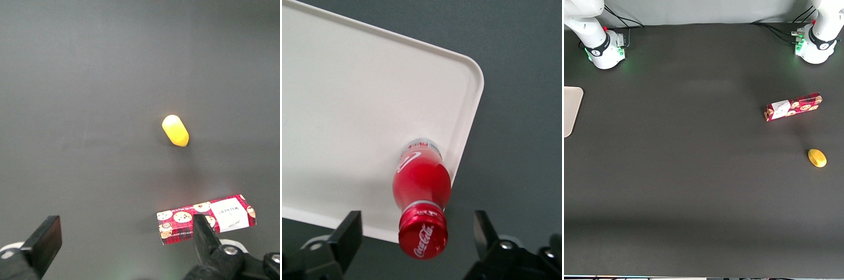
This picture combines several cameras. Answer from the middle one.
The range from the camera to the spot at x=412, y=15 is 26.8 cm.
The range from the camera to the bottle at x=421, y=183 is 17.5 cm.
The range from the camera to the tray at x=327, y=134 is 28.4 cm.
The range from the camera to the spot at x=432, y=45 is 27.3 cm.
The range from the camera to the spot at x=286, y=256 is 9.7 cm.
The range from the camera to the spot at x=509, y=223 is 31.8 cm.
